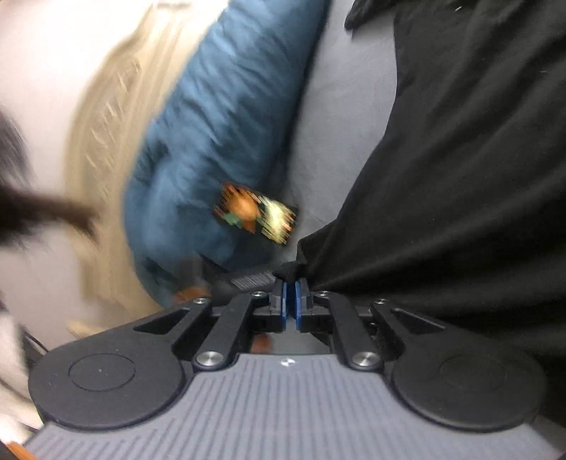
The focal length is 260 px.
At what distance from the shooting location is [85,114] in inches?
35.35

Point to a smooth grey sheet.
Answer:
[347, 105]

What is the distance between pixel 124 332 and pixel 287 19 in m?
0.585

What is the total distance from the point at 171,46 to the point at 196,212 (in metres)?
0.937

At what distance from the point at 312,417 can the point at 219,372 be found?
2.5 cm

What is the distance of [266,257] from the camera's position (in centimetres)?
62.8

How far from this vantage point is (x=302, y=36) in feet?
1.471

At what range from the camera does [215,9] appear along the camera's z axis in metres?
0.900

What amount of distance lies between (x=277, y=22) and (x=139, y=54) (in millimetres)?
917

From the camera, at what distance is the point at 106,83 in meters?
0.892

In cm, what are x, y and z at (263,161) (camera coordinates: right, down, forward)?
(-5.3, -15.2, 56.1)

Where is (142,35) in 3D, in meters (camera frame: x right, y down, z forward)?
(-0.703, -0.945, 0.864)

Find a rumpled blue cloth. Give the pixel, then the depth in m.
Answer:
(219, 117), 0.509 m

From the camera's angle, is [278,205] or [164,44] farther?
[164,44]

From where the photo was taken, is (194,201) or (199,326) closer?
(199,326)

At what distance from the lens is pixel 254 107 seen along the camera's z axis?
504 millimetres

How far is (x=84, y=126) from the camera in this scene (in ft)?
2.982

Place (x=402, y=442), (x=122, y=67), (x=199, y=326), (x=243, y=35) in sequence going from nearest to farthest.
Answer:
(x=402, y=442) → (x=199, y=326) → (x=243, y=35) → (x=122, y=67)

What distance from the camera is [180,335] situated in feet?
0.221

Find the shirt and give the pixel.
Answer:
(460, 159)
